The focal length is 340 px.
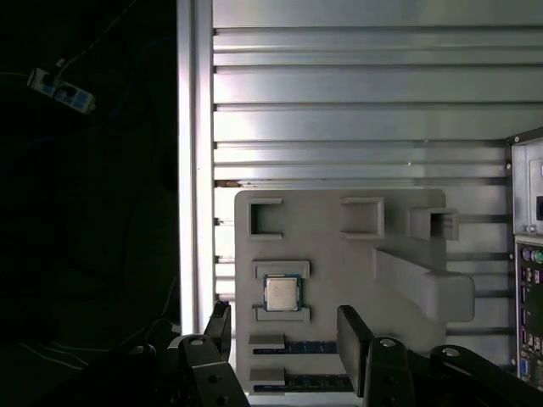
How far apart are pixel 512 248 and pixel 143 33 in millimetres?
1281

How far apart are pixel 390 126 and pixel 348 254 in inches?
5.54

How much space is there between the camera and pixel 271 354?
322mm

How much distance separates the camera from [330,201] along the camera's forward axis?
0.345m

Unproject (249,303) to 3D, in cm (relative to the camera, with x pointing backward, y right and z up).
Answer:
(-34.5, -2.1, -9.7)

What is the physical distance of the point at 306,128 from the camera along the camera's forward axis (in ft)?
1.153

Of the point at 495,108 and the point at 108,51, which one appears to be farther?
the point at 108,51

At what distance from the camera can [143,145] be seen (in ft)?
3.897

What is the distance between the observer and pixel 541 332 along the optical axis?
0.307m

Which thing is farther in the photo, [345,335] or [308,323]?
[308,323]

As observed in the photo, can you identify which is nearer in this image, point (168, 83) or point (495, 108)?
point (495, 108)

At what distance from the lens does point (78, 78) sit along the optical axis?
118.3 cm

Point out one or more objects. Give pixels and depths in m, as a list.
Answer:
- cpu (281, 293): 0.333 m
- grey holder plate (340, 254): 0.345 m

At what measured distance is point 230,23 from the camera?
0.350 m

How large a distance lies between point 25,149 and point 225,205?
1.193m

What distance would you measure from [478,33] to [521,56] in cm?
5.0

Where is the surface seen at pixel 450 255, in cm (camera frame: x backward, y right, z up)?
(-35.1, 19.0, -4.8)

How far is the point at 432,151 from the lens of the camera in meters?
0.350
